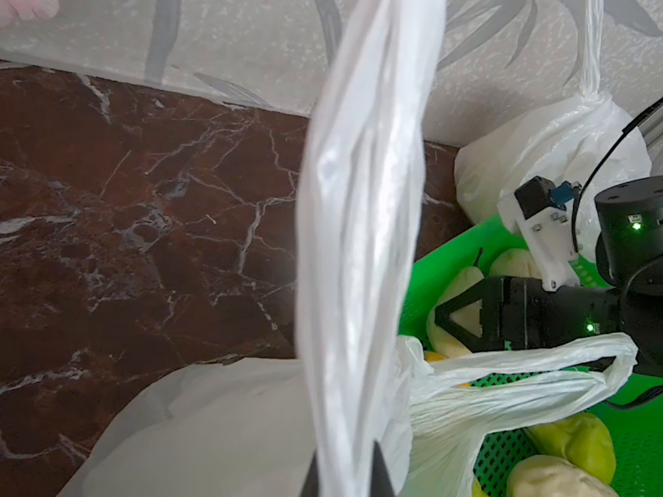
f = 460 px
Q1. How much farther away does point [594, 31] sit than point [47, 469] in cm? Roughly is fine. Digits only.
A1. 16

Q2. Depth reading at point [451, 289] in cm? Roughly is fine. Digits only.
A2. 44

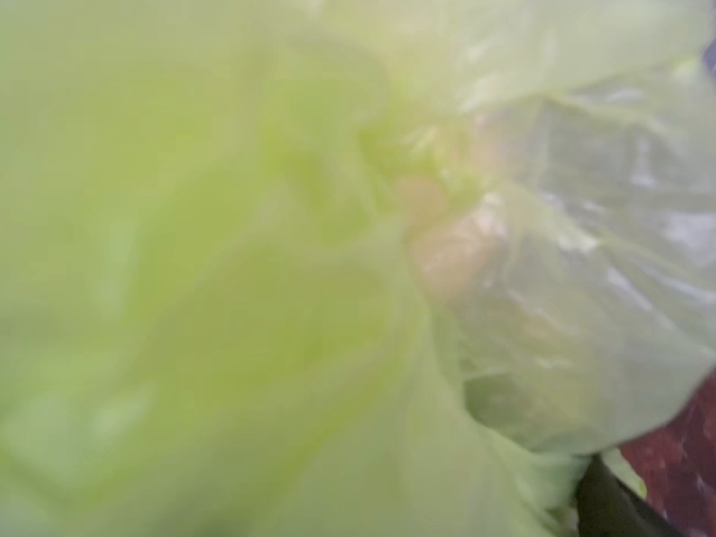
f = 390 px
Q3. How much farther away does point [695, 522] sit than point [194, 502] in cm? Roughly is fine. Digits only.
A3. 8

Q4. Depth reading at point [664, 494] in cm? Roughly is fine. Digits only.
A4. 16

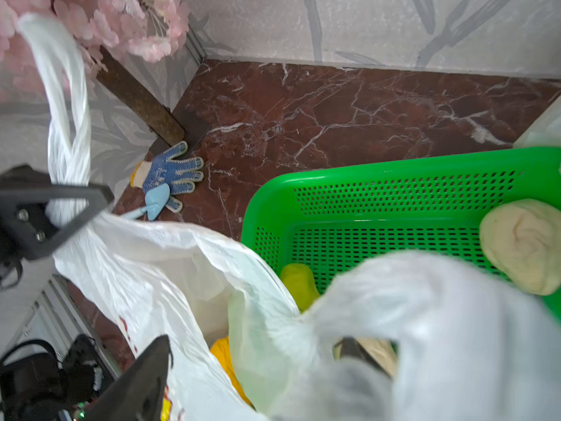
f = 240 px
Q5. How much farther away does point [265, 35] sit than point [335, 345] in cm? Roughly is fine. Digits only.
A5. 45

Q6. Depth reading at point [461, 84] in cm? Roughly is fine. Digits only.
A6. 42

